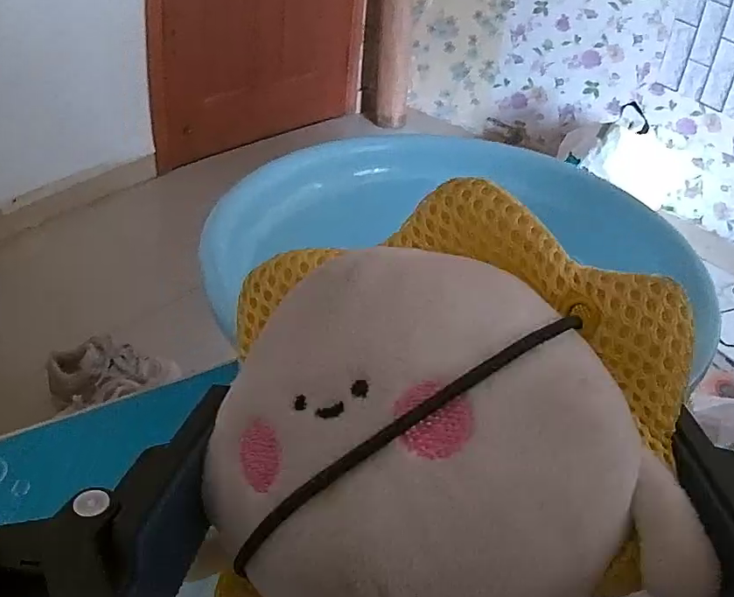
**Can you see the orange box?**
No

